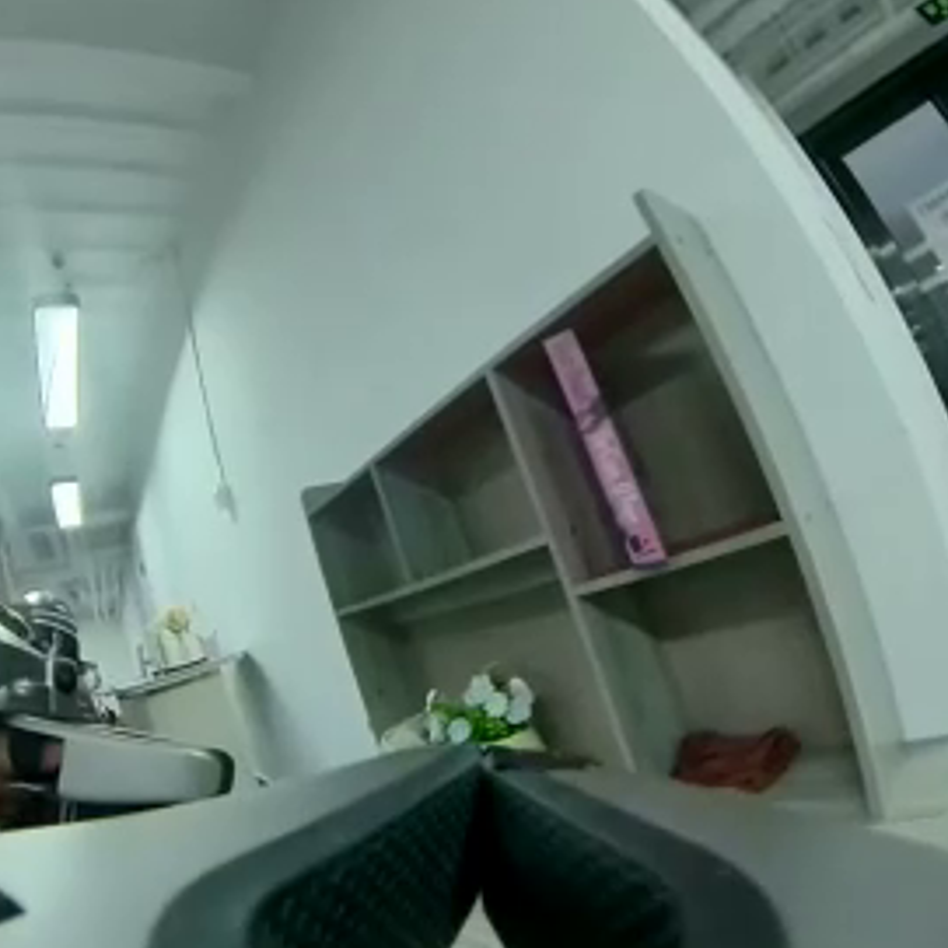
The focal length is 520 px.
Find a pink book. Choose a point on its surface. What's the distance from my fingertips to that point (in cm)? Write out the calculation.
Where the fingertips would meet: pixel (449, 726), depth ≈ 10.7 cm
Pink book: pixel (603, 453), depth ≈ 49.5 cm
Ahead = object depth - fingertip depth = 49.5 - 10.7 = 38.8 cm
Right of the fingertips ≈ 12.2 cm
Down from the fingertips ≈ -7.7 cm
Total distance = sqrt(ahead^2 + right^2 + down^2) = sqrt(38.8^2 + 12.2^2 + (-7.7)^2) = 41.4 cm
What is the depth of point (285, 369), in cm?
139.3
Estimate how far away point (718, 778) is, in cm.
52.3
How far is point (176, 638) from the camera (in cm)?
229.7
